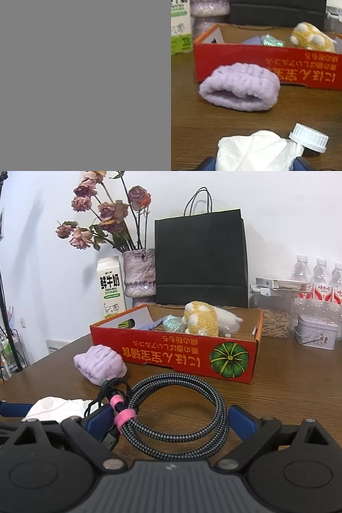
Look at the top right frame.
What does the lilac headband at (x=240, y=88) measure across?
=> Just about 6.3 centimeters.
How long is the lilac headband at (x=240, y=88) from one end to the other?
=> Maybe 9.8 centimeters.
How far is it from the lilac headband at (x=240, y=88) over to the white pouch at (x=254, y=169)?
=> They're about 12.7 centimeters apart.
